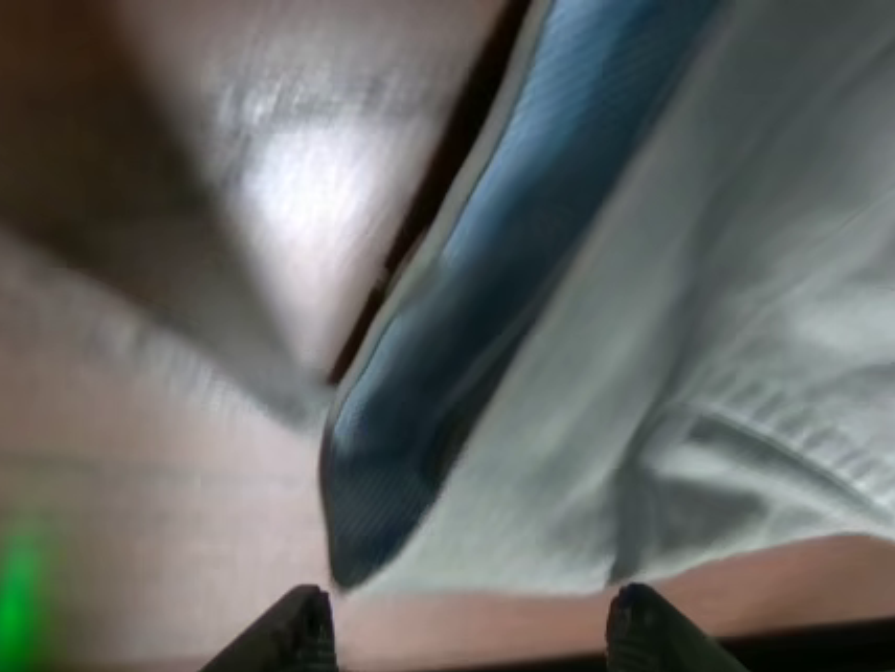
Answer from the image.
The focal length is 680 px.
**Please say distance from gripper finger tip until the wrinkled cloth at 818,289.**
About 0.062 meters from the wrinkled cloth at 818,289.

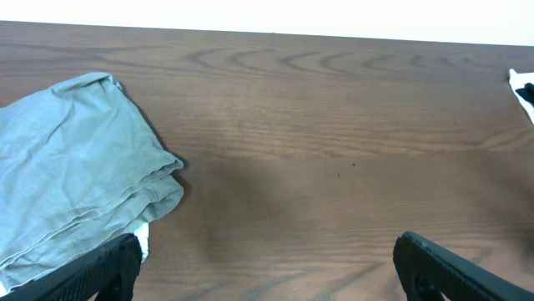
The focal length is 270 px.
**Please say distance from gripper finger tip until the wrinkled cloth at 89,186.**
About 0.317 meters from the wrinkled cloth at 89,186.

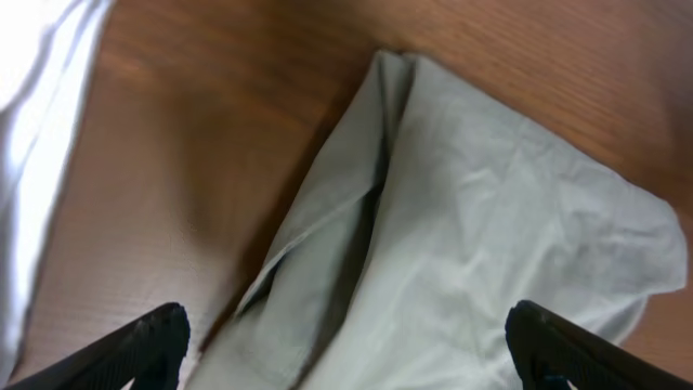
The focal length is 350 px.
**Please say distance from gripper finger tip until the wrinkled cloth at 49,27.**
About 0.184 meters from the wrinkled cloth at 49,27.

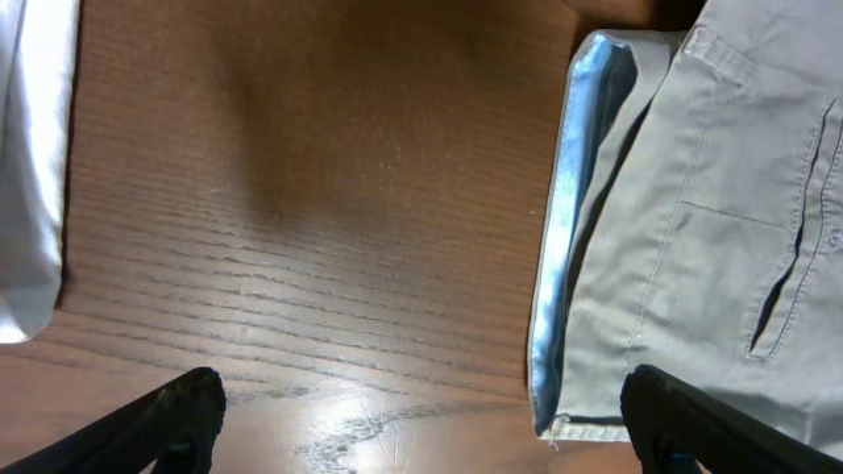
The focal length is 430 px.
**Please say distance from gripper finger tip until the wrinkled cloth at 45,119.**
About 0.165 meters from the wrinkled cloth at 45,119.

